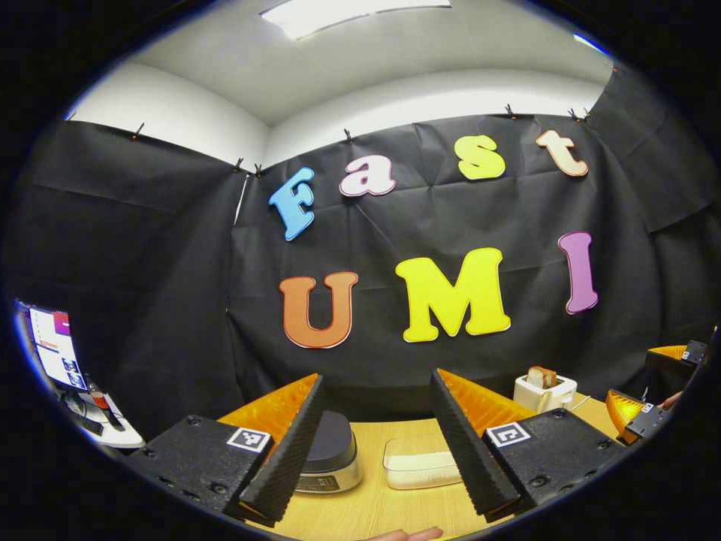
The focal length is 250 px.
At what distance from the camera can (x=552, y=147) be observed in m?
0.523

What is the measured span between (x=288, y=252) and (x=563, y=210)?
0.957m

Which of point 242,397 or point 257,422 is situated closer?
point 257,422

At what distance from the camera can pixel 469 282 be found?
1.960 ft

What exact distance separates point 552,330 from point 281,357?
85.9 centimetres

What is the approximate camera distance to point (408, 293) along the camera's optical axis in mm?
665

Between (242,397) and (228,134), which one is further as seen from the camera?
(228,134)

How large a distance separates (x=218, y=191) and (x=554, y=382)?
4.718 feet

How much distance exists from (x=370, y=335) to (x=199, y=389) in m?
0.702

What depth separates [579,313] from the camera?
1.472ft

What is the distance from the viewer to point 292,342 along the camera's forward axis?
0.739 meters

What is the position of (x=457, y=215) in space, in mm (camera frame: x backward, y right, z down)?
(-654, 289, -190)

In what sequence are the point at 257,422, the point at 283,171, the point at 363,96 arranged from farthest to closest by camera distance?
the point at 363,96 → the point at 283,171 → the point at 257,422

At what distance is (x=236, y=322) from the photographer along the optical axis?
0.809 m

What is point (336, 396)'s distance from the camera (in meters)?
0.673

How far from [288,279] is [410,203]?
1.660 feet

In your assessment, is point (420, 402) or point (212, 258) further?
point (212, 258)

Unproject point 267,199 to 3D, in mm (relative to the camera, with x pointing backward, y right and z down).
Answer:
(-963, -418, -357)

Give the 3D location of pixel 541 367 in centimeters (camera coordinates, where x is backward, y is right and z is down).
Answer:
(-48.6, 51.6, 32.0)

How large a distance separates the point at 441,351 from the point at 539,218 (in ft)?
1.752

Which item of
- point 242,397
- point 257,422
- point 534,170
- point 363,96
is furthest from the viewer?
point 363,96

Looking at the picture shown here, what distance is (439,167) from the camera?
704 millimetres

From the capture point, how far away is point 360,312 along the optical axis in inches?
27.72
